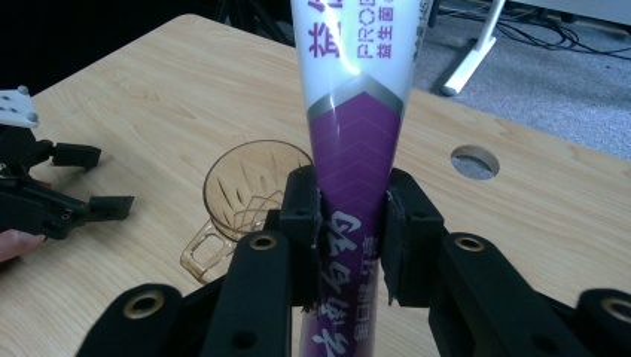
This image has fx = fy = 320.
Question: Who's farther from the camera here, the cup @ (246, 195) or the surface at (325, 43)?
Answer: The cup @ (246, 195)

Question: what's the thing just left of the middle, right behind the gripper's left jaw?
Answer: It's a see-through, amber-tinted cup with a handle.

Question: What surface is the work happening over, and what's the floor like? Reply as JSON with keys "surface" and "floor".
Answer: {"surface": "light wood-grain tabletop", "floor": "grey carpet"}

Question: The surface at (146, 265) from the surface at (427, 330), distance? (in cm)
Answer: 24.5 cm

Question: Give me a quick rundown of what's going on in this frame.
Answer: A black gripper is holding a purple and white tube with Chinese lettering upright in the middle of the view. Behind it, a clear amber-tinted cup with a handle sits on a light wood table. Another black gripper with a hand near it pokes in from the left, and there's carpet with some cables in the background.

